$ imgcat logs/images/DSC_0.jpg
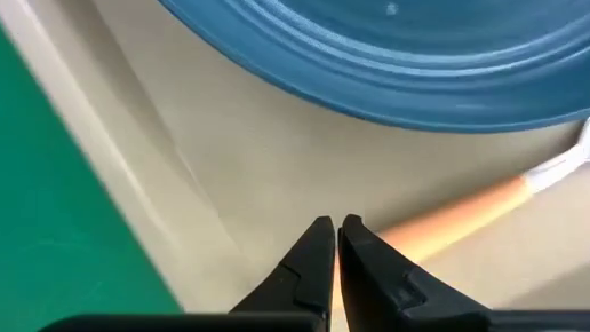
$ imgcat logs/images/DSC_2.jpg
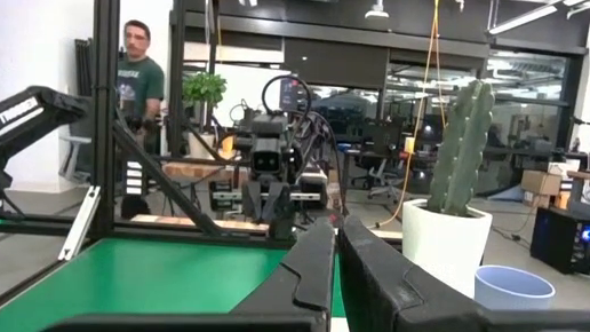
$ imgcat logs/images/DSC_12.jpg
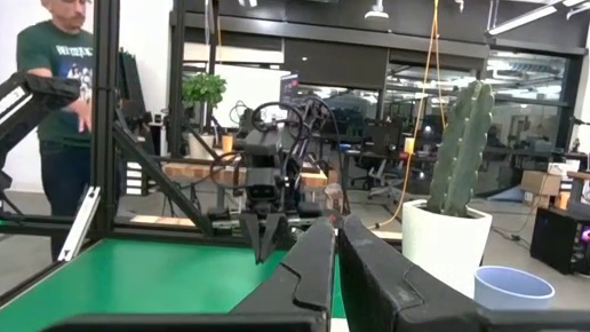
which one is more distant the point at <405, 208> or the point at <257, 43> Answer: the point at <257, 43>
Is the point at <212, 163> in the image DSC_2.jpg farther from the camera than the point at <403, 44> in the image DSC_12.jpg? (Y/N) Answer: N
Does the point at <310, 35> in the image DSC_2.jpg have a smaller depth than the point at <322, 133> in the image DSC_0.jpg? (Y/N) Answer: N
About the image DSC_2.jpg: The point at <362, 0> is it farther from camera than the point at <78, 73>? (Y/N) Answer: Y
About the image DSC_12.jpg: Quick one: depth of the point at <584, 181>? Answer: 3060 mm
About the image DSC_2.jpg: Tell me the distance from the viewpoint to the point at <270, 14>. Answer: 4216 mm
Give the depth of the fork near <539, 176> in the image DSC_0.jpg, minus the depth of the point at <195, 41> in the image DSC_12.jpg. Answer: -3708 mm
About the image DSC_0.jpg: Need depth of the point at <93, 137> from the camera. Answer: 132 mm
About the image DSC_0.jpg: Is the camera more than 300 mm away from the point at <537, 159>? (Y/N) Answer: N
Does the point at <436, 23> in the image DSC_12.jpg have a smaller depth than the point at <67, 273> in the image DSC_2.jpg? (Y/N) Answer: N
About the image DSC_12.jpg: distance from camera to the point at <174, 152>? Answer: 1866 mm
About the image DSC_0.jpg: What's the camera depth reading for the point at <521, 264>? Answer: 166 mm
